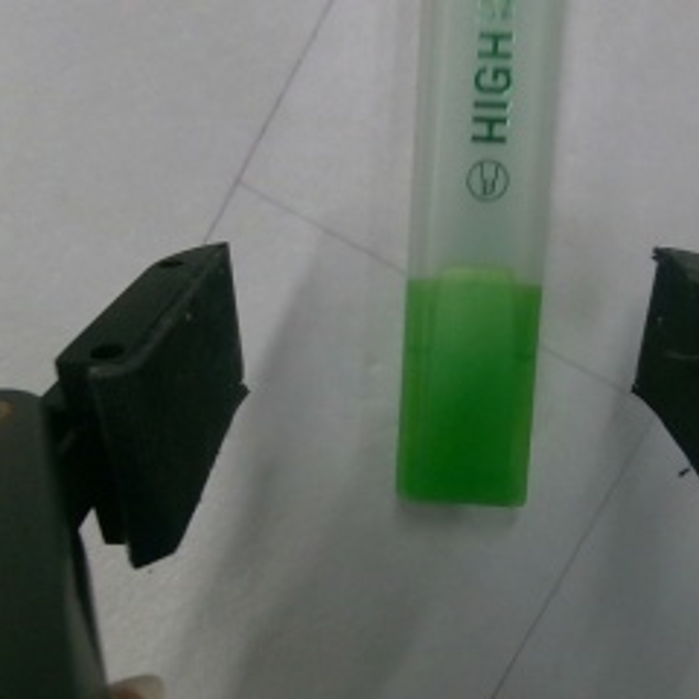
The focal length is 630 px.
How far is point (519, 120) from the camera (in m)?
0.107
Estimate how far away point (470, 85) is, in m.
0.108
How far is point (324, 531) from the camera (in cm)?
12.4
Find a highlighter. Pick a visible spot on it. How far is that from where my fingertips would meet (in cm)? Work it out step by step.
Where the fingertips would meet: pixel (427, 322), depth ≈ 10.8 cm
Highlighter: pixel (470, 275), depth ≈ 10.8 cm
Forward = object depth - fingertip depth = 10.8 - 10.8 = 0.0 cm
Right of the fingertips ≈ 0.7 cm
Down from the fingertips ≈ -0.8 cm
Straight-line distance = √(forward² + right² + down²) = √(0.0² + 0.7² + (-0.8)²) = 1.1 cm
